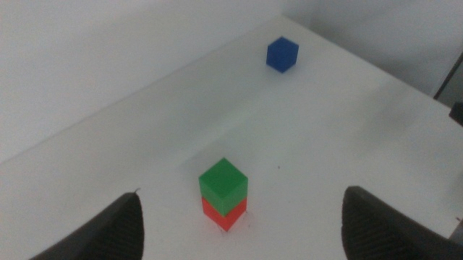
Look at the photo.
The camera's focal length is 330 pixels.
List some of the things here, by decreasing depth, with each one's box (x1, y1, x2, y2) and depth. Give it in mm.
- blue cube: [266, 37, 299, 73]; 722 mm
- red cube: [202, 197, 247, 231]; 499 mm
- green cube: [199, 158, 248, 217]; 453 mm

